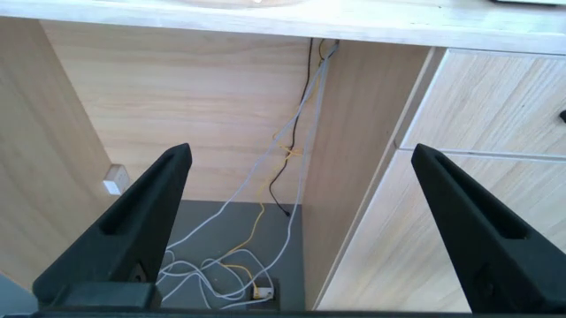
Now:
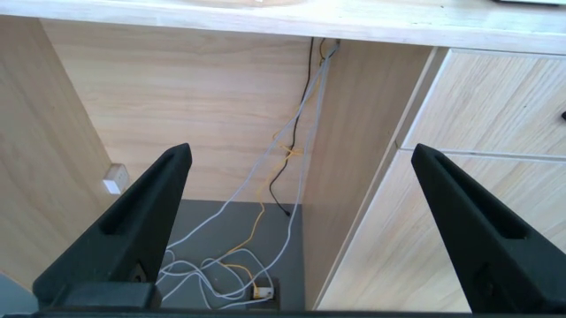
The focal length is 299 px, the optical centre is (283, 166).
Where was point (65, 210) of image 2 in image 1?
[64, 211]
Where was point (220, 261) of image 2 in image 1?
[220, 261]
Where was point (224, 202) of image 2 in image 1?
[223, 203]
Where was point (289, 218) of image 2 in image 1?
[289, 218]
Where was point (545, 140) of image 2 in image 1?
[543, 139]
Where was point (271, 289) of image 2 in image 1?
[271, 289]
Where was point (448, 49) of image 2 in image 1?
[446, 49]
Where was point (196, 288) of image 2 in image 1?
[196, 288]
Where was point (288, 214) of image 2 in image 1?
[288, 214]
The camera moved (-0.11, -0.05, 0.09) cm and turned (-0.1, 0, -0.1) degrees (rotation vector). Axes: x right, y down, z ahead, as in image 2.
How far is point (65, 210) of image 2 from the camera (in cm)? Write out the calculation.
Match in image 1: (64, 211)
Lens distortion: small
With the camera's turn undone = (64, 211) rotated by (0.1, 0, 0.1) degrees = (64, 210)
Parallax in x = 64 - 65 = -1 px, too small to triangulate
Depth ≈ 85.9 cm
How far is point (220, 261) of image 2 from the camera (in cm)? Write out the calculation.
Match in image 1: (220, 261)
Lens distortion: small
With the camera's turn undone = (220, 261) rotated by (0.1, 0, 0.1) degrees = (220, 260)
Parallax in y = 260 - 261 = -1 px, too small to triangulate
Depth ≈ 107.8 cm
